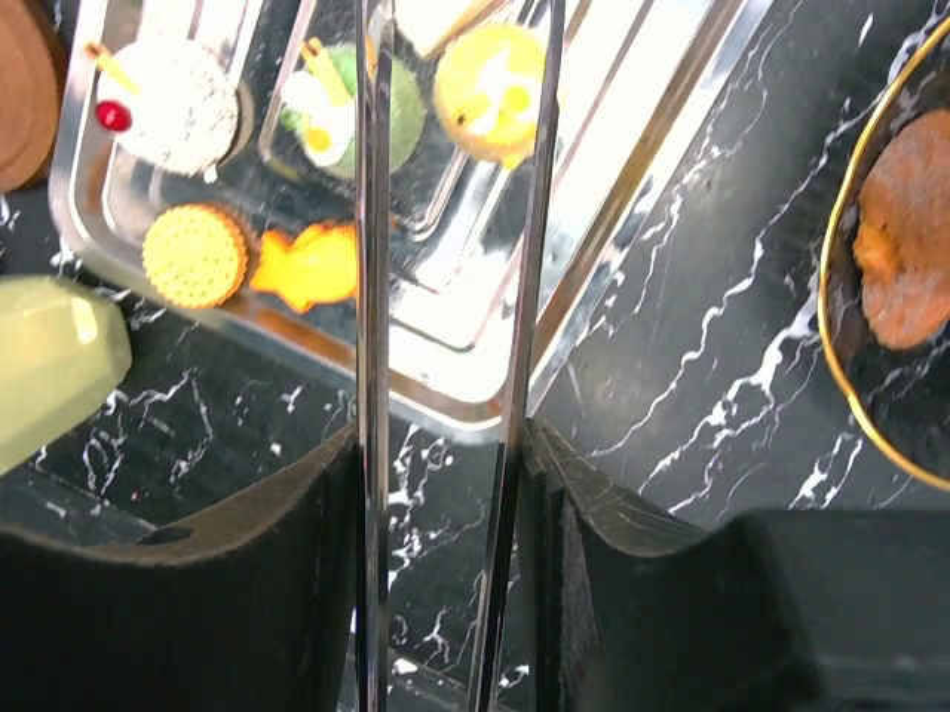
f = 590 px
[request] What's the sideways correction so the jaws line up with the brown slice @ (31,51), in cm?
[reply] left 18.5
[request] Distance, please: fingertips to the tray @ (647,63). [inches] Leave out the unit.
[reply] 7.4
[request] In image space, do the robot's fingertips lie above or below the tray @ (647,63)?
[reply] below
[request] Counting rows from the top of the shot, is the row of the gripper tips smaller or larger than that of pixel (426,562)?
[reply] smaller
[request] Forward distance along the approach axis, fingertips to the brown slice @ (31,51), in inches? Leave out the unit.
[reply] 7.4
